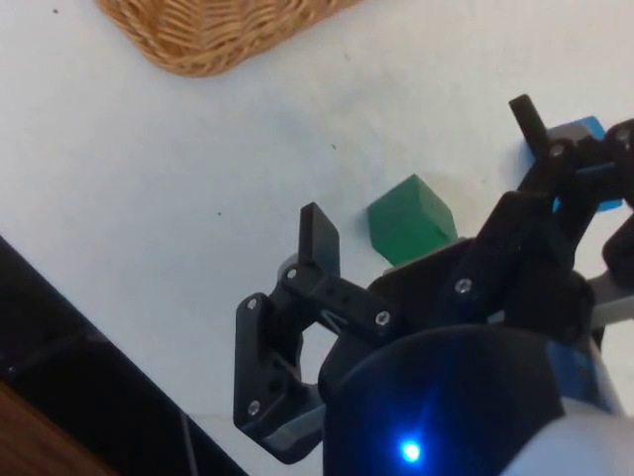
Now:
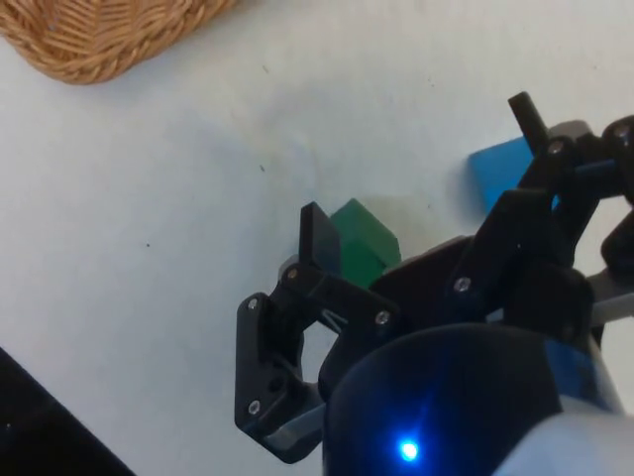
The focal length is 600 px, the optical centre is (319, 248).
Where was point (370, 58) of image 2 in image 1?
[445, 47]
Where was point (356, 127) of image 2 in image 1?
[424, 110]
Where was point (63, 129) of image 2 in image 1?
[150, 109]
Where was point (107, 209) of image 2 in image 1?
[184, 183]
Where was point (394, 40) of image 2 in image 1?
[469, 31]
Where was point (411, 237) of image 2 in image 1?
[465, 209]
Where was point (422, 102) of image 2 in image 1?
[488, 88]
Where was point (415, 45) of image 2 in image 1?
[488, 36]
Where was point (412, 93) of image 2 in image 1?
[480, 80]
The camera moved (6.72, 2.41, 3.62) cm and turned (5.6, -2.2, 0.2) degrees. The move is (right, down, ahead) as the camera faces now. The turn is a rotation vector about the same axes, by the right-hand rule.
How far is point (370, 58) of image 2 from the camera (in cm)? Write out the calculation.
Match in image 1: (445, 47)
Lens distortion: small
Without the rotation = (445, 47) rotated by (-5.6, 2.2, -0.2) degrees = (465, 108)
Parallax in x = 465 − 370 = 95 px
Pixels from centre = 465 − 319 = 146 px
Depth = (focal length × move right − pixels from centre × move ahead) / parallax = (600 × 6.72 − 146 × 3.62) / 95 = (4032 − 528.52) / 95 = 3503.48 / 95 = 36.9 cm
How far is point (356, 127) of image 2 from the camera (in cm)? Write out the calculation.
Match in image 1: (424, 110)
Lens distortion: small
Without the rotation = (424, 110) rotated by (-5.6, 2.2, -0.2) degrees = (445, 169)
Parallax in x = 445 − 356 = 89 px
Pixels from centre = 445 − 319 = 126 px
Depth = (focal length × move right − pixels from centre × move ahead) / parallax = (600 × 6.72 − 126 × 3.62) / 89 = (4032 − 456.12) / 89 = 3575.88 / 89 = 40.2 cm
